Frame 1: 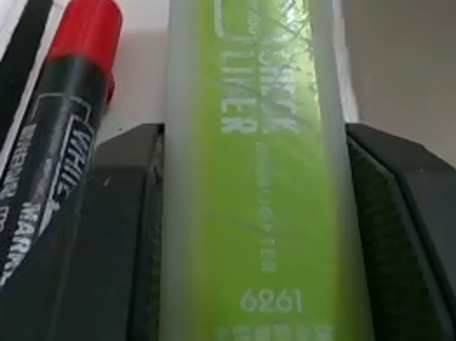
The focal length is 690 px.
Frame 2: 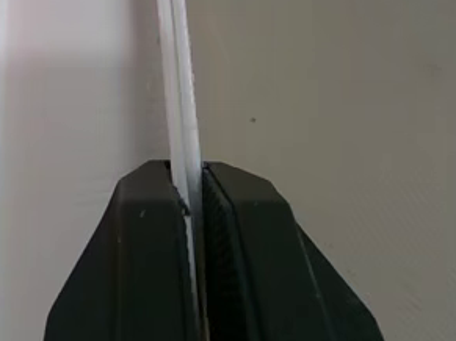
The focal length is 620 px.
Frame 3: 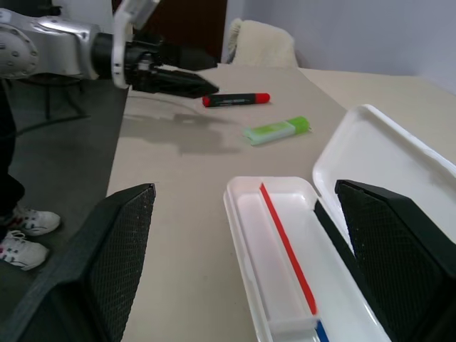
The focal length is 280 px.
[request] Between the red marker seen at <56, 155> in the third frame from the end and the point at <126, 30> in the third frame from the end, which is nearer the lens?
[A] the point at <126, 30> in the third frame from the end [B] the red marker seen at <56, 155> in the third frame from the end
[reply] [B]
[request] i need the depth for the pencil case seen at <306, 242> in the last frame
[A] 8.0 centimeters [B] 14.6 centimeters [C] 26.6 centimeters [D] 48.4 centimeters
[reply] [C]
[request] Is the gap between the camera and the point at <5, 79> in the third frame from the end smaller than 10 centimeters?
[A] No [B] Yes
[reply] [A]
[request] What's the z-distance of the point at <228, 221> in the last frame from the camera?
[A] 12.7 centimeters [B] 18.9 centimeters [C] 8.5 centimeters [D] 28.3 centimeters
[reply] [D]
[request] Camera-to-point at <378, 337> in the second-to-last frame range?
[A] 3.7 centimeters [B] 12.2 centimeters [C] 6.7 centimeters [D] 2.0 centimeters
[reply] [C]
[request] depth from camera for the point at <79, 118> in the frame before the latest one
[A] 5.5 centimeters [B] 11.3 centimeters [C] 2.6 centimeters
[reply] [B]
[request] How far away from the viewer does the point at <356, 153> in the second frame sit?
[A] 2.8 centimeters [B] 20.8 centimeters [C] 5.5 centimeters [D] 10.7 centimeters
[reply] [D]
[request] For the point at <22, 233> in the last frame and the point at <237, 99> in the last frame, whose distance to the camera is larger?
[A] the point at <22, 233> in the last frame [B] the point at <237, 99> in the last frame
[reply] [A]
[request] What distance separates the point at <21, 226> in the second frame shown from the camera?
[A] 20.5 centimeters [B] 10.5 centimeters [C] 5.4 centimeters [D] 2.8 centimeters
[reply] [B]
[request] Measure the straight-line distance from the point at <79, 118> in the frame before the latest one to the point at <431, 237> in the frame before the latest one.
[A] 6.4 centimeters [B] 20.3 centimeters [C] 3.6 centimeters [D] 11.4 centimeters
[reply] [A]
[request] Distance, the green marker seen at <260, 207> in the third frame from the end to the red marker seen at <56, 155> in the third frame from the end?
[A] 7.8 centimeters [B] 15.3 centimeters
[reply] [A]
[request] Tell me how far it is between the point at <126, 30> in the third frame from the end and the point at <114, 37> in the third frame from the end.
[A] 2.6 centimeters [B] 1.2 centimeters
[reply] [A]
